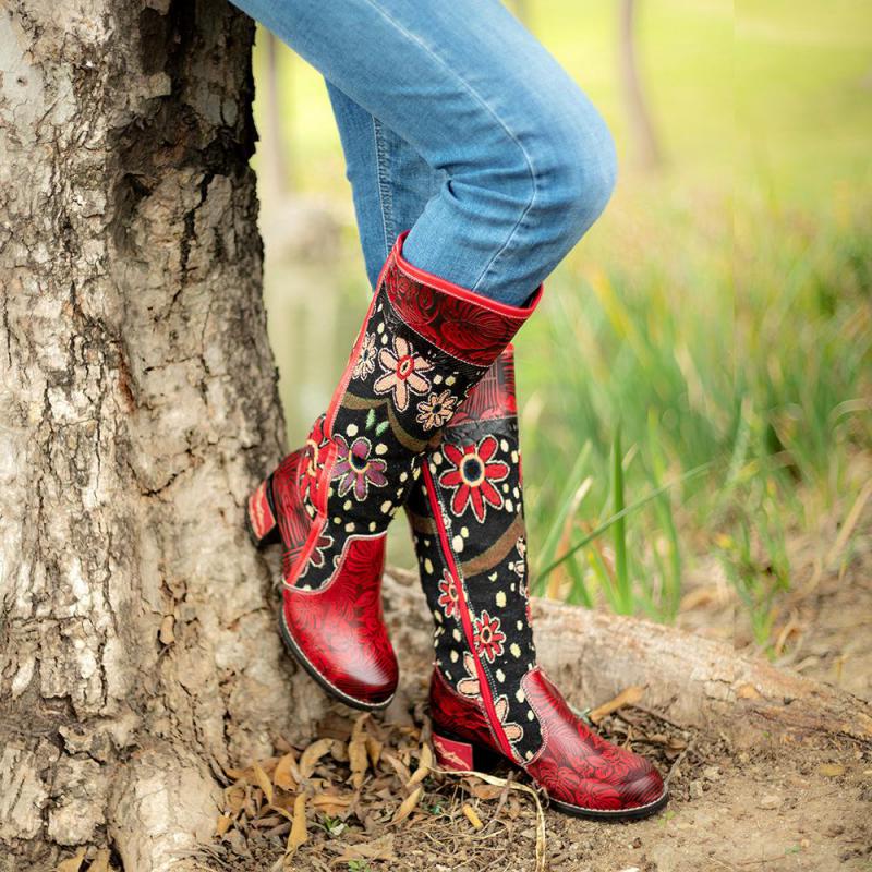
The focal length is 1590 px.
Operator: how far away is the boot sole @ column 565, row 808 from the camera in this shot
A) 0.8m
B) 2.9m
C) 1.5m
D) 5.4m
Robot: C
